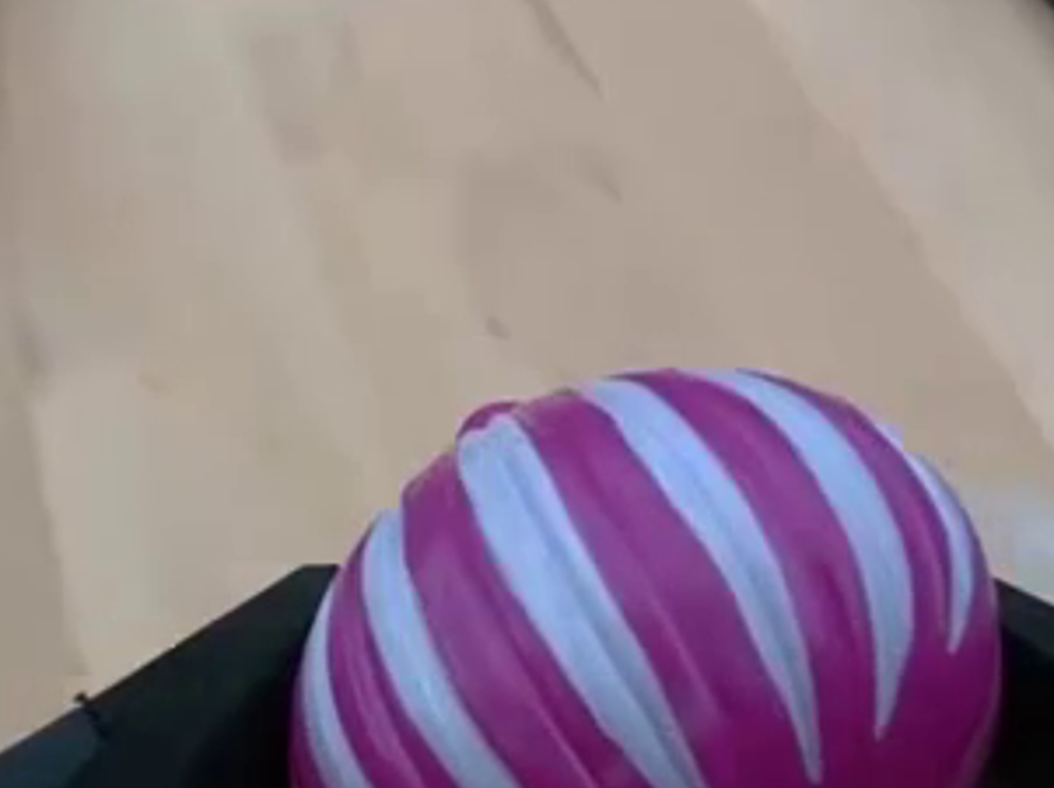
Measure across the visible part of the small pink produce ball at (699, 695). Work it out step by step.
Real size ≈ 4.7 cm
Endpoints: (299, 695), (996, 695)
Apparent size = 996 − 299 = 697 px
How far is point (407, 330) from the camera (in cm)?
30.8
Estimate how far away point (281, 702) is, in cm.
8.3
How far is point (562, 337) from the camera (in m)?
0.295
